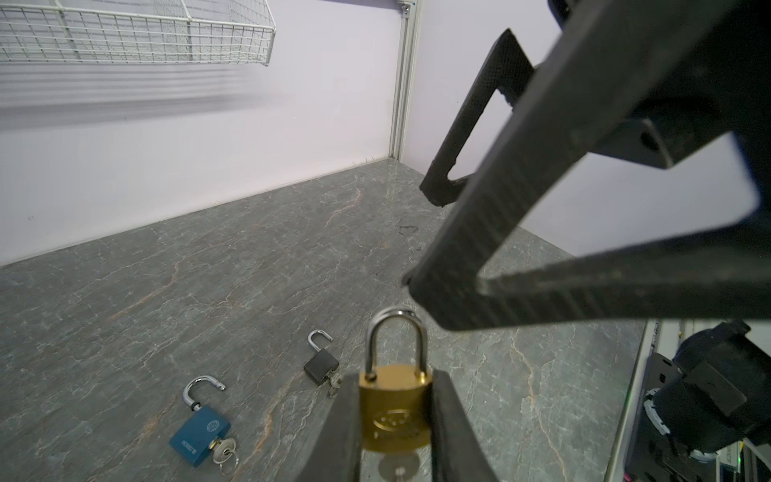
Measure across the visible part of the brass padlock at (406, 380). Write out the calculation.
Actual size ≈ 2.4 cm
Edge pixels: (359, 380), (432, 380)
Apparent size = 432 - 359 = 73 px
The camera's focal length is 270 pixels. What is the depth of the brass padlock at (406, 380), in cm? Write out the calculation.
Distance = focal length · actual size / apparent size = 270 · 2.4 / 73 = 8.9 cm
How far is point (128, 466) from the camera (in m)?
0.25
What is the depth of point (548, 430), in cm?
30.7
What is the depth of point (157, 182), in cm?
50.7
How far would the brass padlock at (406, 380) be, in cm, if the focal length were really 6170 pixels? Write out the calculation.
Distance = focal length · actual size / apparent size = 6170 · 2.4 / 73 = 202.8 cm
